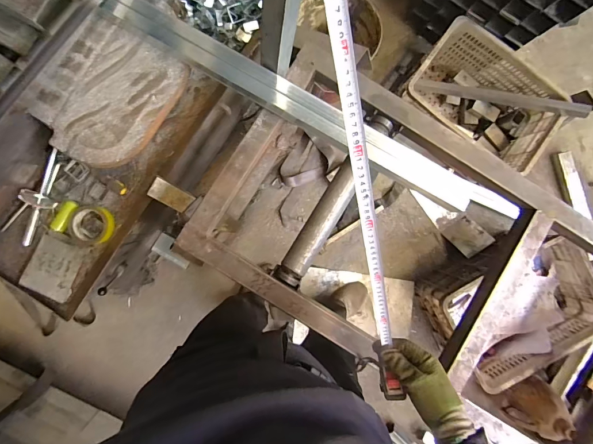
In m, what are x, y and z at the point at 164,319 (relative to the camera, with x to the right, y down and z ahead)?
(-0.545, 0.394, 1.386)

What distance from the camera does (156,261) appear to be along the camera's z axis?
1377 mm

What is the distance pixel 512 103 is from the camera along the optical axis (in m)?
1.33

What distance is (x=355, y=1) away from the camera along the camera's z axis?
1.06m

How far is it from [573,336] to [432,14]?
1.31m

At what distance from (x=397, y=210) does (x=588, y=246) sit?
67.3 cm

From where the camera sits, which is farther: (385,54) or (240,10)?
(385,54)

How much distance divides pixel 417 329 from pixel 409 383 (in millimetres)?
1008

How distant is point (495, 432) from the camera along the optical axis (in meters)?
0.78

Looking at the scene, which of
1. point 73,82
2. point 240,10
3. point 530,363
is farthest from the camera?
point 530,363

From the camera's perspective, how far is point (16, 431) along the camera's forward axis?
973 millimetres

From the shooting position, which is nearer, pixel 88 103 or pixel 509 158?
pixel 88 103

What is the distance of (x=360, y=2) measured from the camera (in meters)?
1.05

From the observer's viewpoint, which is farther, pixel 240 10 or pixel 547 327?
pixel 547 327

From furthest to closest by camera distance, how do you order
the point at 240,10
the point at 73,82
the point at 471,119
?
1. the point at 471,119
2. the point at 240,10
3. the point at 73,82

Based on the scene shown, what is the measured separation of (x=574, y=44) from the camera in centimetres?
143.8

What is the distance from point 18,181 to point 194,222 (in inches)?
19.25

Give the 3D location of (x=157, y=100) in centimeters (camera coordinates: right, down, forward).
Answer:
(-30.3, -26.6, 69.6)

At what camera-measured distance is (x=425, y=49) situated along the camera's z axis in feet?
4.53

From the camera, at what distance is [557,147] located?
1.49 metres

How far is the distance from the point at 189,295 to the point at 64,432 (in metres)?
0.56

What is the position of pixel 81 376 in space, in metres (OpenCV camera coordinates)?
(-0.844, 0.599, 1.323)

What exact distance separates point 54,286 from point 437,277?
4.314 ft
